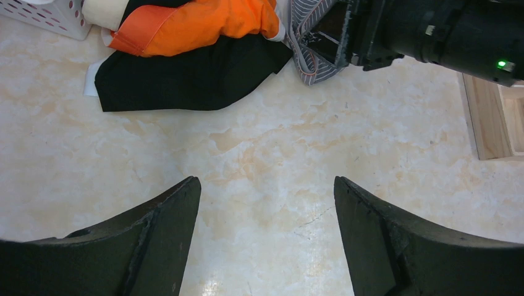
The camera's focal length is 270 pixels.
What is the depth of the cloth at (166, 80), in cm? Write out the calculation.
Physical span ≈ 24.1 cm
Endpoints: (98, 91), (286, 62)
Span in the image = √((286 − 98)² + (91 − 62)²) = 190 px
Distance from the camera = focal length × physical span ÷ span in the image = 270 × 24.1 ÷ 190 = 34.2 cm
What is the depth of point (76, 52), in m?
0.334
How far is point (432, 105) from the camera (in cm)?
43.7
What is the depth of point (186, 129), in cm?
34.4
